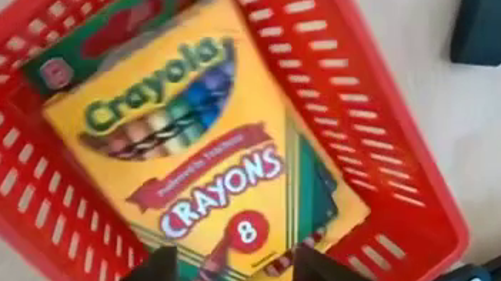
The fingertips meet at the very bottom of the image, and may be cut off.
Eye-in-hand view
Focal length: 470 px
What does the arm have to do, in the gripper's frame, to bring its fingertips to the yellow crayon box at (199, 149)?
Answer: 10 mm to the left, 11 mm up and 62 mm forward
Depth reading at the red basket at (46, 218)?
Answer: 137 mm
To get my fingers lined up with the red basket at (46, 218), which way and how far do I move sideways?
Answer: 55 mm to the left
